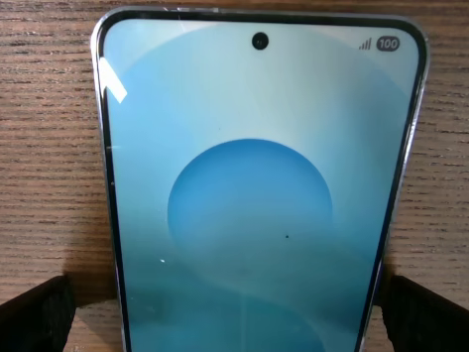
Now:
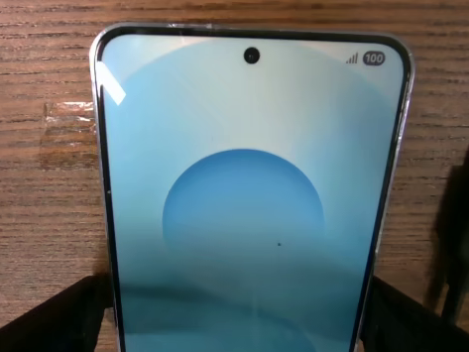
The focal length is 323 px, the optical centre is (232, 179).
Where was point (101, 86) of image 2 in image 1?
moved
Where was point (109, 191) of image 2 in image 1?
moved
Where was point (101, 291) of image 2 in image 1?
on the gripper
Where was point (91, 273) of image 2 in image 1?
on the gripper
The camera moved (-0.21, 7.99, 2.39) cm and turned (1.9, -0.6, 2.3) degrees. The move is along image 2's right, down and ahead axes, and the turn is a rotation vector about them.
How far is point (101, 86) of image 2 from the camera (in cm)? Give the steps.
Same point in image 1: it moved, so can't triangulate
Depth ≈ 7.1 cm
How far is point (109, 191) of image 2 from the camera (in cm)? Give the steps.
Same point in image 1: it moved, so can't triangulate
Depth ≈ 7.8 cm
